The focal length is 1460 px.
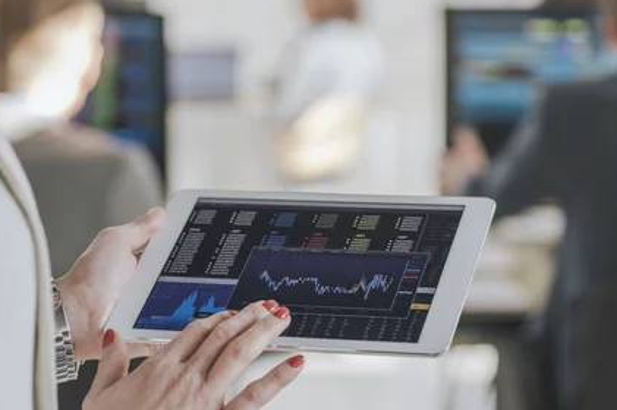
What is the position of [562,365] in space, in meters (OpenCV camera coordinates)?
(0.41, 0.26, 2.37)

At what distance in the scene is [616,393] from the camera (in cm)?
199

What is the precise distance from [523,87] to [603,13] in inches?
8.3

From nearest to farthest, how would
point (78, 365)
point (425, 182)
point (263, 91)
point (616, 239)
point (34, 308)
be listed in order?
point (34, 308) < point (78, 365) < point (616, 239) < point (425, 182) < point (263, 91)

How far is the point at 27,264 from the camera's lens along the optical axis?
78 cm

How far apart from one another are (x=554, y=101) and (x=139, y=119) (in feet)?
2.51

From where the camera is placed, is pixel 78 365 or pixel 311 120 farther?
pixel 311 120

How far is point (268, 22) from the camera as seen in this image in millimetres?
7869

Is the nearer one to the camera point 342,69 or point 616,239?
point 616,239

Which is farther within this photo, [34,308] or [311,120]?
[311,120]

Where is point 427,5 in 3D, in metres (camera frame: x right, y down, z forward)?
(0.63, -1.07, 7.76)

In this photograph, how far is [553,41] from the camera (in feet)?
9.65

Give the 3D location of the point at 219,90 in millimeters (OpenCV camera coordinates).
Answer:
(-409, -526, 6673)

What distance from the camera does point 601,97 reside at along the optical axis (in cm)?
228

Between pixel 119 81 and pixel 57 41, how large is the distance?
252mm

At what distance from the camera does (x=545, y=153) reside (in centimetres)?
233

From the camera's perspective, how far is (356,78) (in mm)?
6509

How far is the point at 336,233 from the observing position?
922 mm

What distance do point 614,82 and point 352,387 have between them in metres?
2.11

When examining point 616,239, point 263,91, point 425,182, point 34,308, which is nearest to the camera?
point 34,308

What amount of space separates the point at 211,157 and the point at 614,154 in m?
3.72

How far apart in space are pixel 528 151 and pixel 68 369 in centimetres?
149

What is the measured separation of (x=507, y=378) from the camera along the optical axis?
2.35 m
